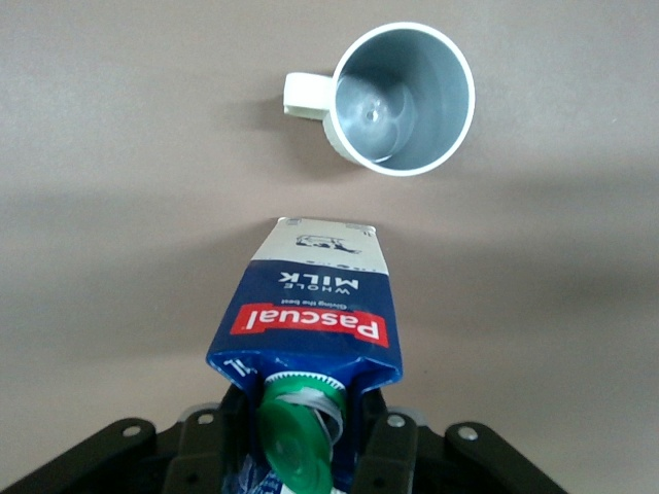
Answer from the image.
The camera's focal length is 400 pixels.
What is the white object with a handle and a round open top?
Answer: It is a mug.
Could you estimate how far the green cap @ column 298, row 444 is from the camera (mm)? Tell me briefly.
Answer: I'd estimate 126 millimetres.
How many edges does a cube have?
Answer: Twelve edges
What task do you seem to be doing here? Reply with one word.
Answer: Pouring
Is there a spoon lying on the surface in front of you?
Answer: No, there is no spoon on the surface.
